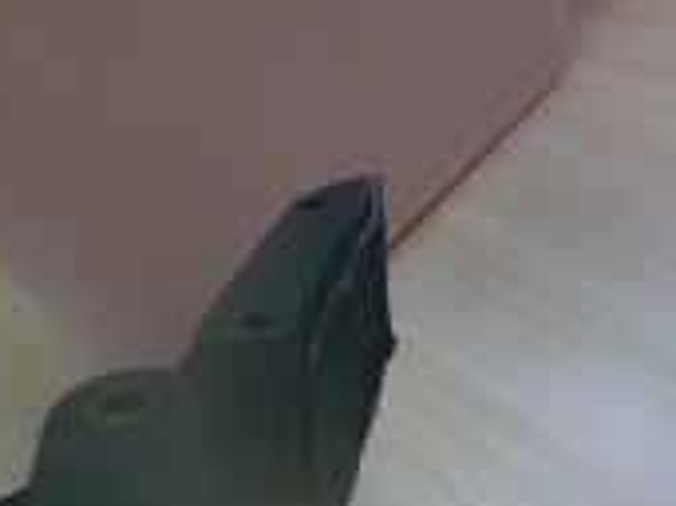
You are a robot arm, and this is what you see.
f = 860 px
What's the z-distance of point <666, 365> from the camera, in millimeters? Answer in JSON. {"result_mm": 175}
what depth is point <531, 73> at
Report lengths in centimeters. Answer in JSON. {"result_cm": 22.1}
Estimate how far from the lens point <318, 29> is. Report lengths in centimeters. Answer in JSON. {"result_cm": 17.2}
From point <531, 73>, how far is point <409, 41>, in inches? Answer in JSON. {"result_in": 1.9}
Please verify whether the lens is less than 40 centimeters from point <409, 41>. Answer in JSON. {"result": true}
